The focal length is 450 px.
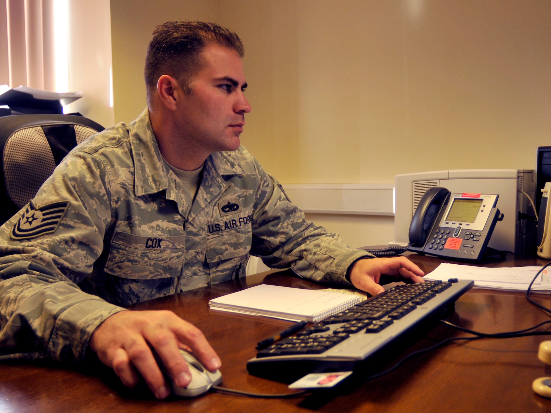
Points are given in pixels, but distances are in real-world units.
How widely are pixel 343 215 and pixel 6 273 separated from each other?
69.0 inches

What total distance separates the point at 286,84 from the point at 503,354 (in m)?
2.12

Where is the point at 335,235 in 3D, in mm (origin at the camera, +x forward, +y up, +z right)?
(1255, -80, 167)

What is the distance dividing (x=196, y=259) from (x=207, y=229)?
3.3 inches

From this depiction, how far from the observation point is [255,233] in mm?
1335

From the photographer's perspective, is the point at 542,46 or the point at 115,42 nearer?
the point at 542,46

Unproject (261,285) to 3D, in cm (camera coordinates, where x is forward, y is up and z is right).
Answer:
(101, -18, -3)

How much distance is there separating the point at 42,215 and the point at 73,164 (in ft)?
0.52

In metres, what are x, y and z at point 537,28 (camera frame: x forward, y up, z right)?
(1.73, 0.69, 1.02)

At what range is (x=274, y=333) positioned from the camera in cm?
68

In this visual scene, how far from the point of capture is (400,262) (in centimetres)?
95

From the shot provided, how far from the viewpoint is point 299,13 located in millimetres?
2398

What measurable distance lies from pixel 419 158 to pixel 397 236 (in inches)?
23.0

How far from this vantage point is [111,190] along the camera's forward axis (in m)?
1.02

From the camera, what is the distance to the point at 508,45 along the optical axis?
1800mm

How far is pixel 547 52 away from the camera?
1723 mm

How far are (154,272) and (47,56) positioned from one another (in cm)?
166

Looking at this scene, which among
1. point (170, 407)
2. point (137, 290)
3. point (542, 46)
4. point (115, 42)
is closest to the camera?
point (170, 407)

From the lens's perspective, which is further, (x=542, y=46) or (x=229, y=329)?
(x=542, y=46)

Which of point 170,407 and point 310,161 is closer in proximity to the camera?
point 170,407

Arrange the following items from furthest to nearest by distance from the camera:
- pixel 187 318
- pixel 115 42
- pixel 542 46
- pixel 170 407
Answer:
pixel 115 42, pixel 542 46, pixel 187 318, pixel 170 407

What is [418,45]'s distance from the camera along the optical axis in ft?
6.61

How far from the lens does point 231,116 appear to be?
4.09 ft
